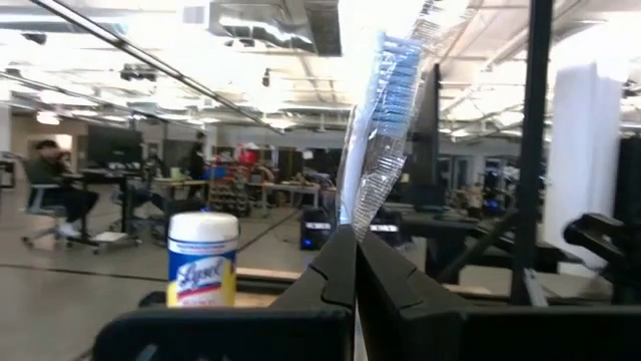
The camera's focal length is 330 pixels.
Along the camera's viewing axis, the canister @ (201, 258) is 51.0 cm out.
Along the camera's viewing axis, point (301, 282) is 6.9 cm out.
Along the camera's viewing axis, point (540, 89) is 70.3 cm out.
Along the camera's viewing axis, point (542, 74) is 70.5 cm out.
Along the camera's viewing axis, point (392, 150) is 11.7 cm out.
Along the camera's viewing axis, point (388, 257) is 8.1 cm out.
